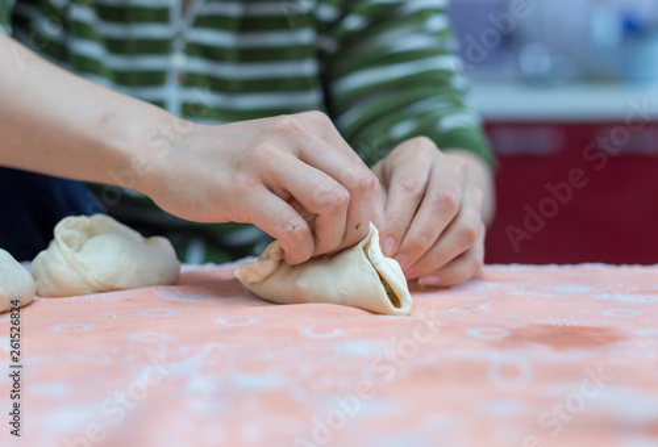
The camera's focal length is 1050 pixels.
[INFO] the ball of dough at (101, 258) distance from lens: 571 mm.
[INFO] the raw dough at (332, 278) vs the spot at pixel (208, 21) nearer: The raw dough at (332, 278).
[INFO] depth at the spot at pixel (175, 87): 778 mm.
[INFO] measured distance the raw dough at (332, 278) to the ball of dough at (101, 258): 127 mm.
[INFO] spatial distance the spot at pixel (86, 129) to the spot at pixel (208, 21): 261 mm.
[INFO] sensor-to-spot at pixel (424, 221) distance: 589 mm.
